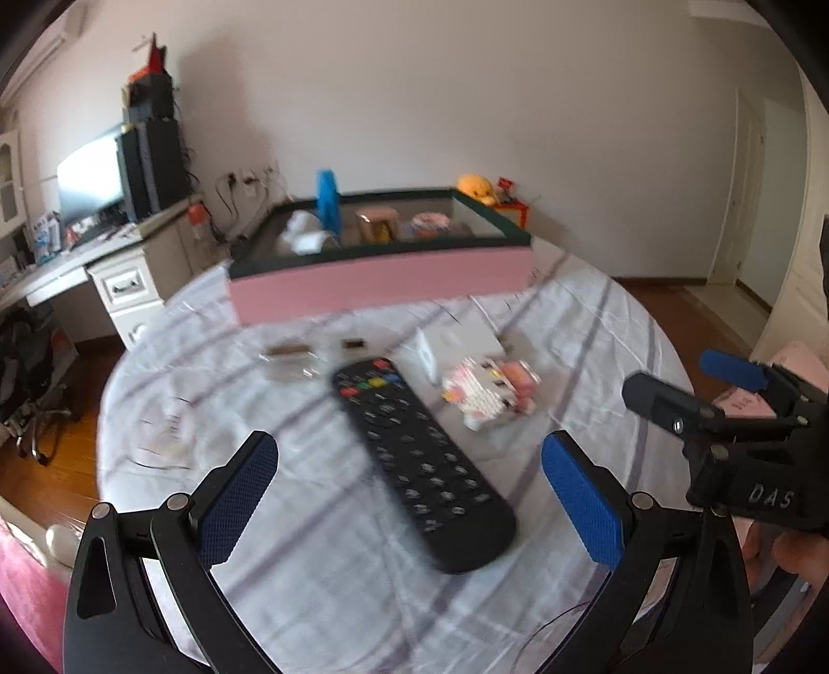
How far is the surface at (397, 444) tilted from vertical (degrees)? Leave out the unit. 83
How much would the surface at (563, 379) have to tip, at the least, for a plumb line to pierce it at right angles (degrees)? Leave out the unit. 0
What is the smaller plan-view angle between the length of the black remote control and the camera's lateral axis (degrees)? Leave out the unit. 61
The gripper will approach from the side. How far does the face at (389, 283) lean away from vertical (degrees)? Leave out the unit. 1
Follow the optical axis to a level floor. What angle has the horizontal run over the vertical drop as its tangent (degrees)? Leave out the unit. 53
